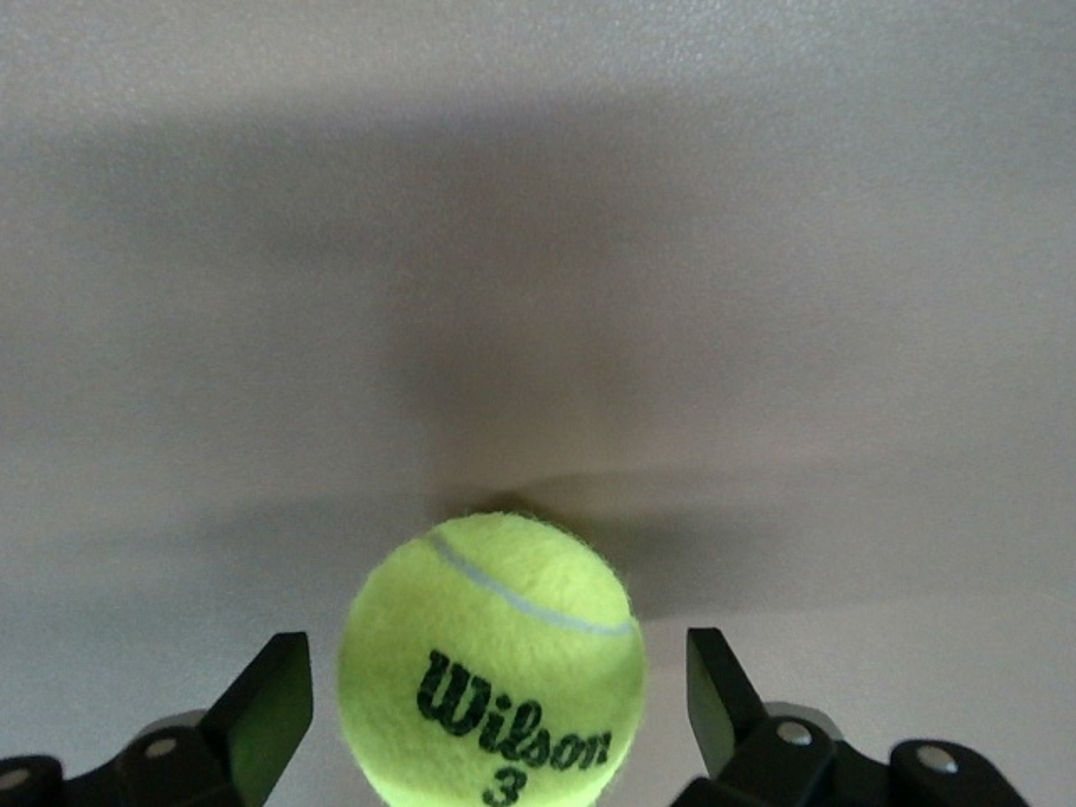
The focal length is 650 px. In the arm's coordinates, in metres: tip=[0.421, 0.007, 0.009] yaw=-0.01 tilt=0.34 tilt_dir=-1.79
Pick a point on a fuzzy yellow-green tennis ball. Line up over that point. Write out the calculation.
Fuzzy yellow-green tennis ball: at (495, 659)
Going straight down, the gripper lands at: (506, 594)
Gap right in the image ≈ 0.004 m
Gap up in the image ≈ 0.027 m (measured parallel to the ground, though from here the point appears below the landing spot)
Image right, in the arm's axes = (cos(yaw), sin(yaw)) = (cos(-0.01), sin(-0.01)) = (1.000, -0.010)
Image up, in the arm's axes = (-sin(yaw), cos(yaw)) = (0.010, 1.000)
Move = gap right · image right + gap up · image up = 0.004 · (1.000, -0.010) + 0.027 · (0.010, 1.000) = (0.004, 0.027) m
Target = tip + move = (0.421, 0.007) + (0.004, 0.027) = (0.425, 0.034) m
Distance to move = √(0.004² + 0.027²) = 0.027 m
Lined up before the move (within 0.02 m)? 0.027 ≥ 0.02, so no
